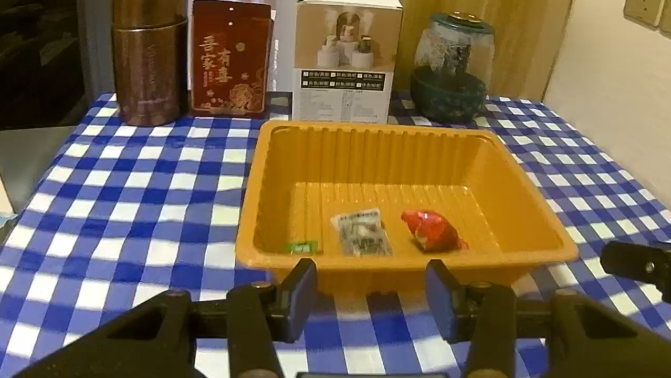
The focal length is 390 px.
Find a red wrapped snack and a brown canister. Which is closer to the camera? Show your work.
Red wrapped snack: pixel (432, 231), depth ≈ 34.7 cm
Brown canister: pixel (148, 50), depth ≈ 43.3 cm
Compare the depths: 34.7 < 43.3
Closer to the camera: red wrapped snack
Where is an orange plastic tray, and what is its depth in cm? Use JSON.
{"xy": [536, 207], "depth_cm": 35.3}
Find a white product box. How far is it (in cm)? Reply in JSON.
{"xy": [345, 52], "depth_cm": 48.7}
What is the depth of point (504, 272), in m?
0.32
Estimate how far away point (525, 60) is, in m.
0.73
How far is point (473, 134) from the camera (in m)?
0.46
